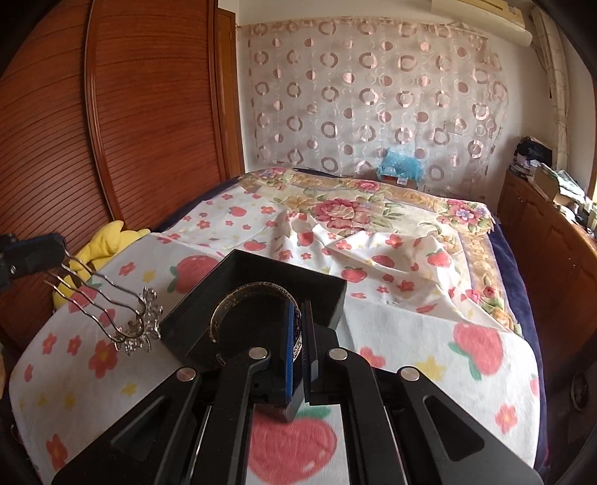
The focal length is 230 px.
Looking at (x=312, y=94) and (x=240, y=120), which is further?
(x=240, y=120)

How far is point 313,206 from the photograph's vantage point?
1055 mm

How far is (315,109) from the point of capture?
5.524ft

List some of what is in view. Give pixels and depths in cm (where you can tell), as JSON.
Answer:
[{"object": "strawberry-print sheet", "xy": [410, 328], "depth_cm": 21.7}, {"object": "wooden wardrobe", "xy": [131, 112], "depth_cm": 60.0}, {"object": "silver hair comb", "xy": [127, 317], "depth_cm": 23.4}, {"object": "open black box", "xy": [291, 274], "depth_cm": 22.2}, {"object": "dark metal bangle", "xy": [254, 286]}]

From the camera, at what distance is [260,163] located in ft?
7.175

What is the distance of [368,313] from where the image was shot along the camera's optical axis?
0.239m

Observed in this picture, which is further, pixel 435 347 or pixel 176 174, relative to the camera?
pixel 176 174

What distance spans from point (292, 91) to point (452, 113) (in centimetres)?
134.8

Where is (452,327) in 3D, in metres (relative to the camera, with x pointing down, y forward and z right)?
(0.086, 0.210, 0.177)

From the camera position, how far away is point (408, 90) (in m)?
1.306

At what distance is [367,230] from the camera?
87.0 centimetres

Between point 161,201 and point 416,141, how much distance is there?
1.834 m

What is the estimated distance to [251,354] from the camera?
77mm

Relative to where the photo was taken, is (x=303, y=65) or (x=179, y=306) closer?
(x=179, y=306)

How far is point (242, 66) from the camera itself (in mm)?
1610

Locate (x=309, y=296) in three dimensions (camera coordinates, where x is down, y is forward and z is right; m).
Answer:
(0.043, 0.221, 0.011)

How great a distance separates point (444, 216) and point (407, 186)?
2.144 ft

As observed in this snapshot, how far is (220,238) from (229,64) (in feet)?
6.040
